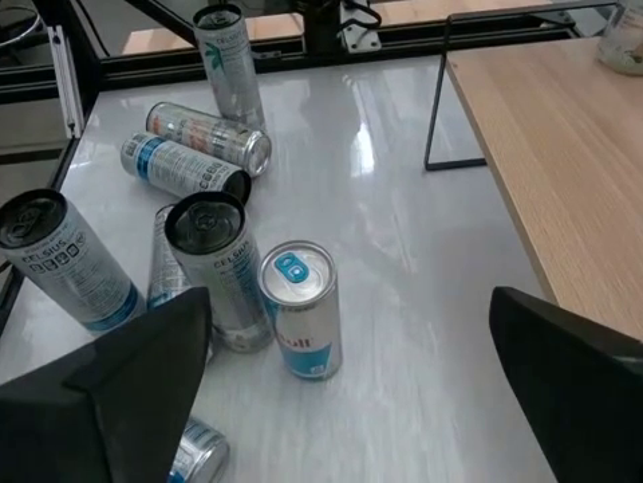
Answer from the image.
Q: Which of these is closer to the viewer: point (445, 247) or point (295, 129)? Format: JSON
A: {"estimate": "point (445, 247)"}
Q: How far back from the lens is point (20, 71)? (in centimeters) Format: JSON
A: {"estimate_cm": 68.5}
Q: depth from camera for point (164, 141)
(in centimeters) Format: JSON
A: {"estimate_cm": 49.8}
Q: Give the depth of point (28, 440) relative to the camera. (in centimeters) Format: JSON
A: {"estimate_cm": 4.6}
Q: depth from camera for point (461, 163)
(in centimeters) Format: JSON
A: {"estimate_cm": 51.9}
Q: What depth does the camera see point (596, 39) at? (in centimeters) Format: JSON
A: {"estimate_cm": 40.0}
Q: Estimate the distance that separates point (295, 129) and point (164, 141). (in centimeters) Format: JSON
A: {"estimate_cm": 17.3}
